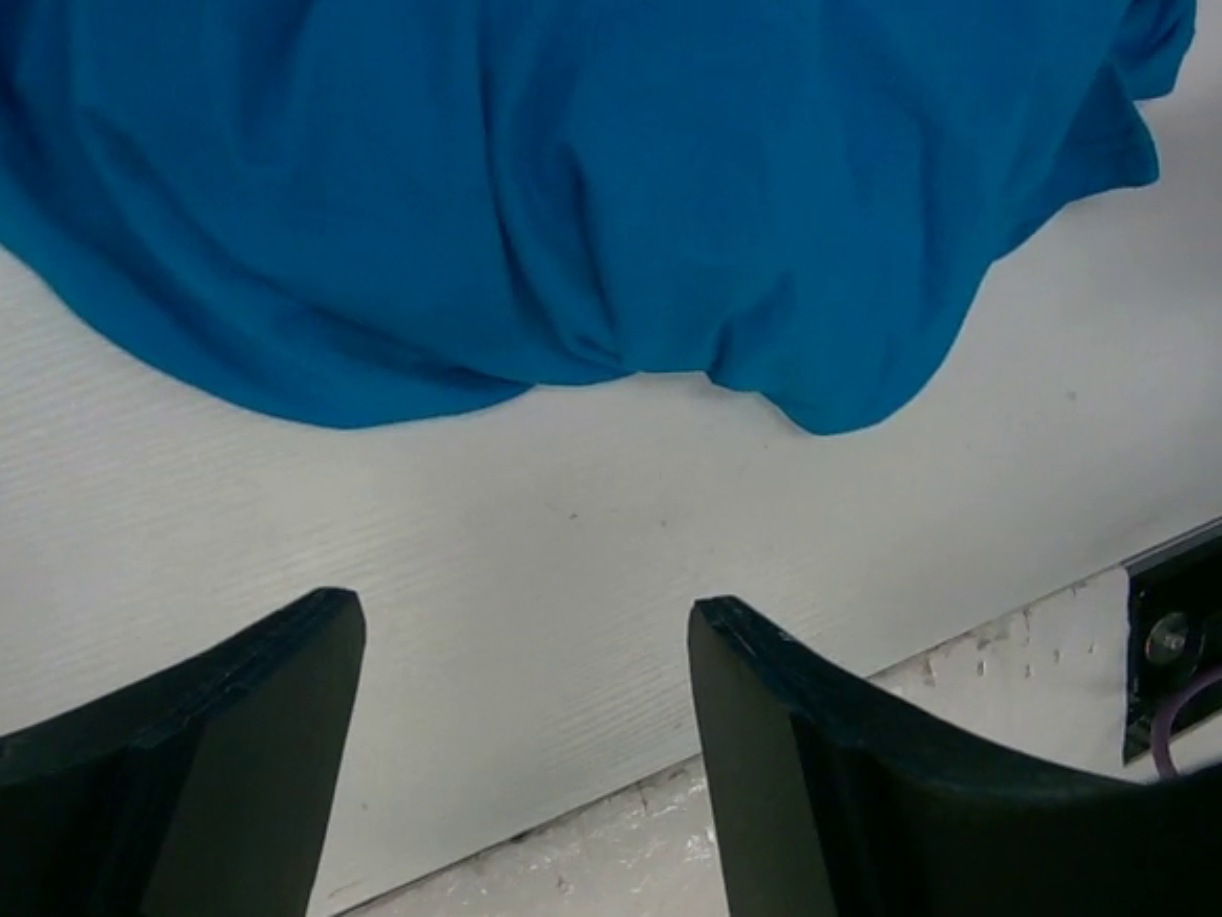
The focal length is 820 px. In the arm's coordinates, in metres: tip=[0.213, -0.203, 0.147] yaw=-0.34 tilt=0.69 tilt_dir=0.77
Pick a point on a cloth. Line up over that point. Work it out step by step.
Cloth: pixel (340, 210)
Spot straight below the gripper: (399, 466)
Offset right in the image ≈ -0.020 m
Offset up in the image ≈ 0.075 m
Image right, in the arm's axes = (cos(yaw), sin(yaw)) = (cos(-0.34), sin(-0.34)) = (0.943, -0.333)
Image up, in the arm's axes = (-sin(yaw), cos(yaw)) = (0.333, 0.943)
Move = offset right · image right + offset up · image up = -0.020 · (0.943, -0.333) + 0.075 · (0.333, 0.943) = (0.006, 0.077) m
New position = tip + move = (0.213, -0.203) + (0.006, 0.077) = (0.219, -0.126) m
Distance to move = √(0.006² + 0.077²) = 0.077 m
Already lined up (within 0.02 m)? 0.077 ≥ 0.02, so no
